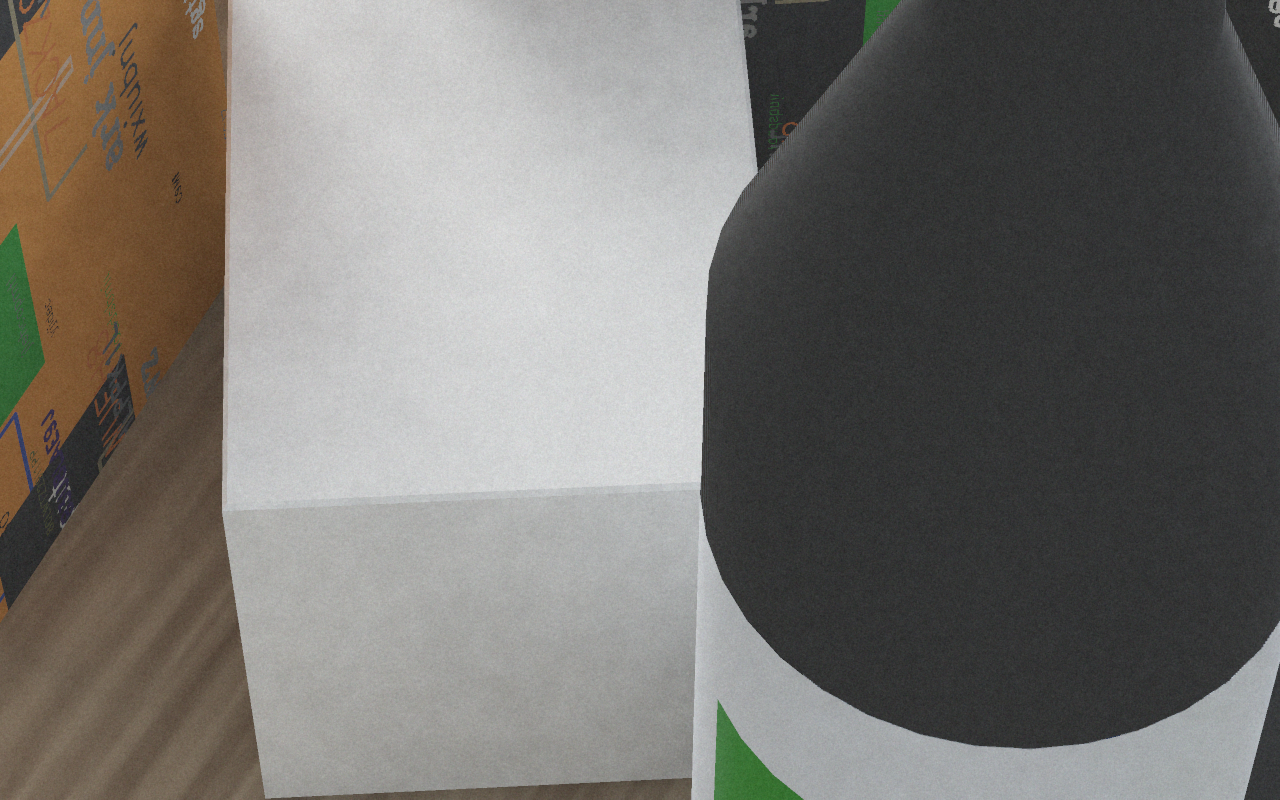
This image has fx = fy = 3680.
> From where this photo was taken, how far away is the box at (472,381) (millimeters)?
Estimated at 554 millimeters.
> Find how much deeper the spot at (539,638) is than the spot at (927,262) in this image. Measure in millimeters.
That's about 178 millimeters.
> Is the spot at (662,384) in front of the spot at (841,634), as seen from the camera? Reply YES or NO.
NO.
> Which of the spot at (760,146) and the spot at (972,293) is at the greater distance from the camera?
That would be the spot at (760,146).
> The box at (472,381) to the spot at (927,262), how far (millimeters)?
169 millimeters or so.
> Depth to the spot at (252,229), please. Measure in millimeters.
It's 572 millimeters away.
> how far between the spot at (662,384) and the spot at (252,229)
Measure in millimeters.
I'd say 70 millimeters.
